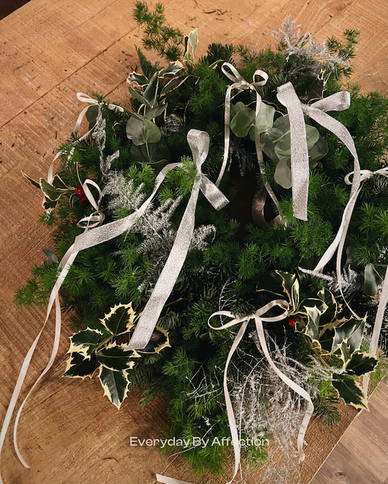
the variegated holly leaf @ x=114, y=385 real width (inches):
1.3
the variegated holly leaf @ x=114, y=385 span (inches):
2.2
